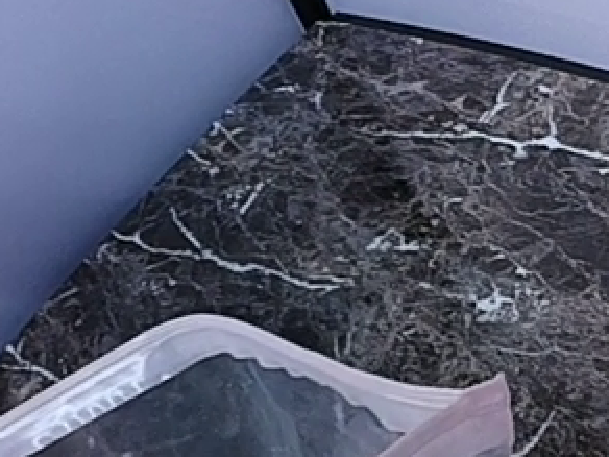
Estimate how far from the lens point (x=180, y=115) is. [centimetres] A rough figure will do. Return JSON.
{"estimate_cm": 78}
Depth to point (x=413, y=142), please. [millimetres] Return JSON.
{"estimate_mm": 630}
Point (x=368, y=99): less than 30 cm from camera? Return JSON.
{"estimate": false}
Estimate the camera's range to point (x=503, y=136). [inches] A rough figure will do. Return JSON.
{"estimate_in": 23}
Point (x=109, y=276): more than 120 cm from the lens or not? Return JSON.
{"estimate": false}
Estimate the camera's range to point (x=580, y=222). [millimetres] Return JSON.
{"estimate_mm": 506}
